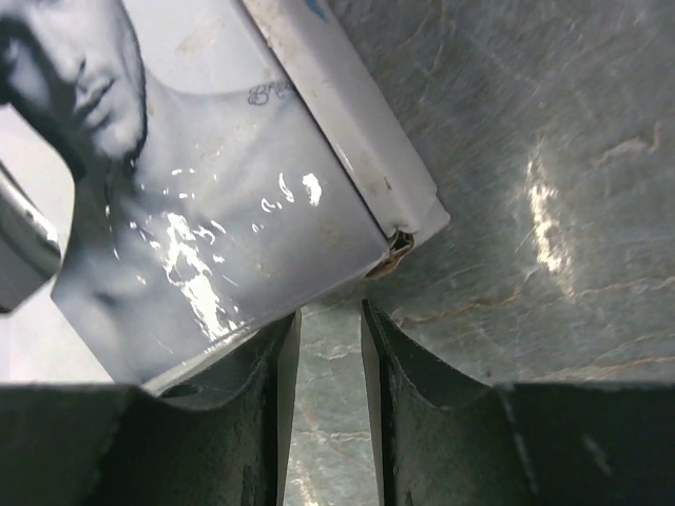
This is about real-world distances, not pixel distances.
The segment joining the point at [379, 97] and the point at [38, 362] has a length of 12.1 centimeters.
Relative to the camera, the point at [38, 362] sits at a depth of 11.2 centimeters.
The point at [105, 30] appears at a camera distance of 8.2 centimeters.
